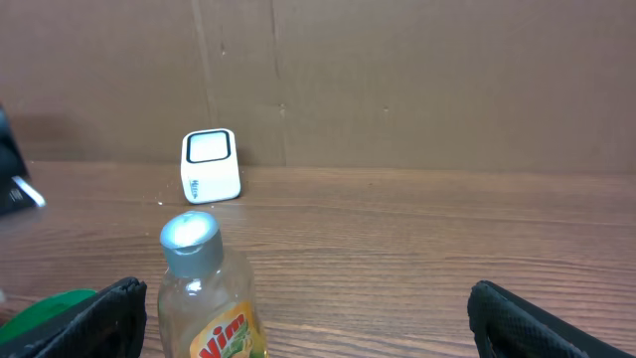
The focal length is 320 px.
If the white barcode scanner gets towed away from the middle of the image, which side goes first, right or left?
left
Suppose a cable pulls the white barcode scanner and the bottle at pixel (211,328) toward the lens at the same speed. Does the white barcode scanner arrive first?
no
